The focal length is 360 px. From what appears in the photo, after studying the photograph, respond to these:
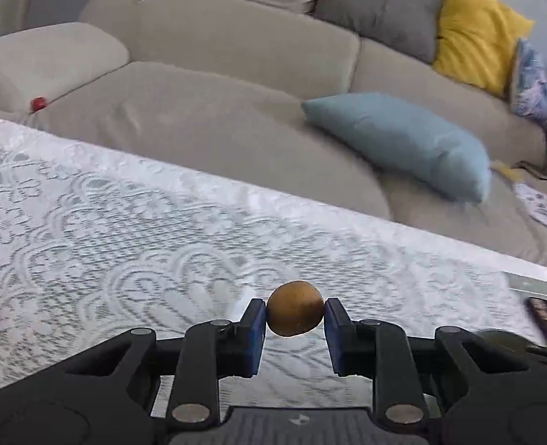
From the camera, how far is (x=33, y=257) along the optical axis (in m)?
0.296

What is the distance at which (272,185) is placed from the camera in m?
0.567

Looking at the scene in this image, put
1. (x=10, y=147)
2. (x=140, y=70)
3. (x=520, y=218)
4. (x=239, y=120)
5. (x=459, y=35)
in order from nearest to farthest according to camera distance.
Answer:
(x=10, y=147) → (x=239, y=120) → (x=520, y=218) → (x=140, y=70) → (x=459, y=35)

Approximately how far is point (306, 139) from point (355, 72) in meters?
0.584

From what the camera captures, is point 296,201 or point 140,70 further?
point 140,70

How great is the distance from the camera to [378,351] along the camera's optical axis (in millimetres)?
88

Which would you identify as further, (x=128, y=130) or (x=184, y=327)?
(x=128, y=130)

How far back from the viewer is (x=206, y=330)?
104mm

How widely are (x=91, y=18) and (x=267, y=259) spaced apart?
1.146 m

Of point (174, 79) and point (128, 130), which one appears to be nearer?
point (128, 130)

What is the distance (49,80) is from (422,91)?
117.4cm

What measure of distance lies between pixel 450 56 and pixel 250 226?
3.847ft

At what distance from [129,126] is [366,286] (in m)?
0.471

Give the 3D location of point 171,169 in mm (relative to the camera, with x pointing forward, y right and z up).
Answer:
(511, -148, 77)

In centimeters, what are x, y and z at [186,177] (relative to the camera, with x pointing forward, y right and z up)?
(50.1, -12.2, 6.2)

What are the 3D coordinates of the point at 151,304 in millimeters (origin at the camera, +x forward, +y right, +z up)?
(305, -109, -72)

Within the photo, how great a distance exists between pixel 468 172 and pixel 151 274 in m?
0.634

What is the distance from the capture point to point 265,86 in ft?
3.702

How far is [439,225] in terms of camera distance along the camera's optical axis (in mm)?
646

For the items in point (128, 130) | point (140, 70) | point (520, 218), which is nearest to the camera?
point (128, 130)

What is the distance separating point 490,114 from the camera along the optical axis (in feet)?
3.988

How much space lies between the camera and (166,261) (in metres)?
0.355

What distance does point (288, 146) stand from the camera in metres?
0.687
